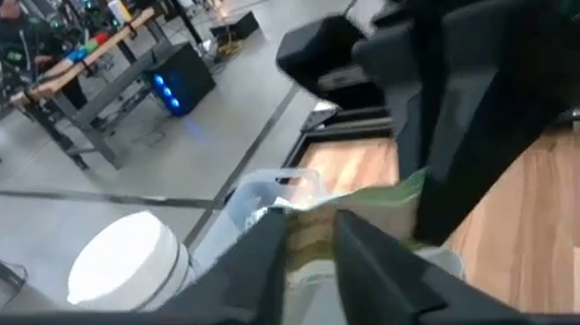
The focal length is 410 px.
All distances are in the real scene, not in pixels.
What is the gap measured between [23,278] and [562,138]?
309.0cm

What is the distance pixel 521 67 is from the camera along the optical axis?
0.434 ft

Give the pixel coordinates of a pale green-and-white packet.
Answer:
(371, 211)

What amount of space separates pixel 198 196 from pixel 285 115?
31.38 inches

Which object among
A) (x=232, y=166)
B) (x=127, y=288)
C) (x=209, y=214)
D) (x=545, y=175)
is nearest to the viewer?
(x=127, y=288)

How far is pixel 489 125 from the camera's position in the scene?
13.1 centimetres

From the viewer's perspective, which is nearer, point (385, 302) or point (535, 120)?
point (385, 302)

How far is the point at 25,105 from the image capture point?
322.1 centimetres

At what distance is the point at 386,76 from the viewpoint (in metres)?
0.160

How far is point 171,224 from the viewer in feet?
7.753

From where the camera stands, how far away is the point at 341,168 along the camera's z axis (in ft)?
2.215

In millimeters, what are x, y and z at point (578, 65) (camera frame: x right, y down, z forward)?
(90, -30, 128)

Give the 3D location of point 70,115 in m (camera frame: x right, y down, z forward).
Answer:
(-1.699, -0.363, 3.111)

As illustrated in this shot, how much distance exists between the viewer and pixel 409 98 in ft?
0.491

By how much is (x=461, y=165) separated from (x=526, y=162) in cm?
46.0

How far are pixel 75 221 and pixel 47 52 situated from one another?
1.448m

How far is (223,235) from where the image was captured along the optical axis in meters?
0.582

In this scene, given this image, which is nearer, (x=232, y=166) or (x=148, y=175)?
(x=232, y=166)
